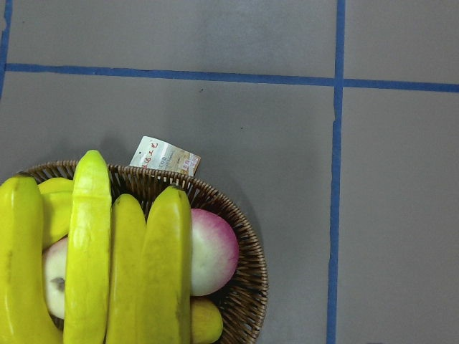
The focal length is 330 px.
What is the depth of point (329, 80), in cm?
38.7
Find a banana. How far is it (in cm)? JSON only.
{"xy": [163, 322], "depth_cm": 25.0}
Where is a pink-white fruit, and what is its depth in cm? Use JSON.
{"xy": [216, 247], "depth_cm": 29.1}
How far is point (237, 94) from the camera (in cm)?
38.8
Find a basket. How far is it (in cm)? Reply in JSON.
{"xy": [241, 300], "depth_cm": 34.3}
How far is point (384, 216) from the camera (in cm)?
37.2
